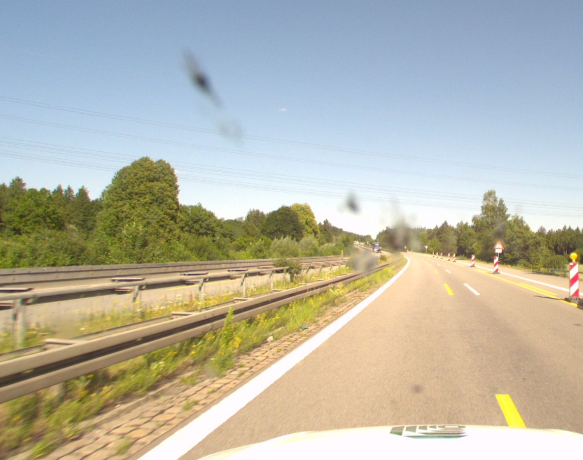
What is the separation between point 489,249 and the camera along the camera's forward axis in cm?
6371

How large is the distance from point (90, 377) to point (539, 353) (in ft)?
17.6

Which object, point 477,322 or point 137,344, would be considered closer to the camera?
point 137,344

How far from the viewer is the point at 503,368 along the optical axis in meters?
5.29

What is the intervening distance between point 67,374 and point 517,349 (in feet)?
17.7

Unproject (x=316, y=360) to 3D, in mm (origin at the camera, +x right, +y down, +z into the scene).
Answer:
(375, 1796, 6496)

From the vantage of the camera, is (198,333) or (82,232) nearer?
(198,333)

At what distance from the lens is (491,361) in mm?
5685

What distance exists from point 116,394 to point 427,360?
3.55 m

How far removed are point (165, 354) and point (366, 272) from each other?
16181 millimetres

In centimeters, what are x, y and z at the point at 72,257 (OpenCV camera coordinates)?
(-1059, 147, 2769)

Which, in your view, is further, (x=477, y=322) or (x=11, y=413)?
(x=477, y=322)

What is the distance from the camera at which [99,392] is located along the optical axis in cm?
497

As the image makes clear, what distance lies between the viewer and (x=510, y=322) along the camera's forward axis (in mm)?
8657

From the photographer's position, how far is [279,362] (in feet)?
21.7

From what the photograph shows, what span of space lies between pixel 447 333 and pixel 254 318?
11.8 ft

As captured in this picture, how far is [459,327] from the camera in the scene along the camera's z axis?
27.7 feet

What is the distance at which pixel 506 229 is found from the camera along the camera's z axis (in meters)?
62.6

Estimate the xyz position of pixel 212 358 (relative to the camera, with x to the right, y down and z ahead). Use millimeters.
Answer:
(-970, 1709, 6654)

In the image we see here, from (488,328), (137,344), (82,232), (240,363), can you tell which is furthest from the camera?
(82,232)

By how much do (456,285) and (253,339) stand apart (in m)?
13.4

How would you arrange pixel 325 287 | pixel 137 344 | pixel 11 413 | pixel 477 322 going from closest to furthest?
pixel 11 413 < pixel 137 344 < pixel 477 322 < pixel 325 287

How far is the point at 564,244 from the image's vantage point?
12.5 metres
